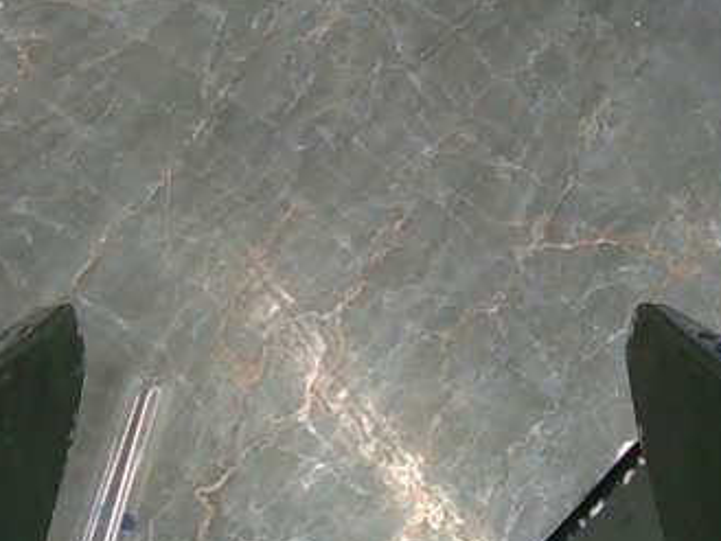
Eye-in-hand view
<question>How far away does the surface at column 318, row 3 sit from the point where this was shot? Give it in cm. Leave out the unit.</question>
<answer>38.5</answer>
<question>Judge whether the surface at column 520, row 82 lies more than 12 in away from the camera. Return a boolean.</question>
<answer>true</answer>
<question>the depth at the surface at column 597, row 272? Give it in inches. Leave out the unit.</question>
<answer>16.6</answer>
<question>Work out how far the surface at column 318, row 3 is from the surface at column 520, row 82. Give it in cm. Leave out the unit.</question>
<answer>9.7</answer>
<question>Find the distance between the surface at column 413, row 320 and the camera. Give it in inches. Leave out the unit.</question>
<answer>15.2</answer>
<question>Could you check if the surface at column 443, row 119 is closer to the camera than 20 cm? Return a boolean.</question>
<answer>false</answer>
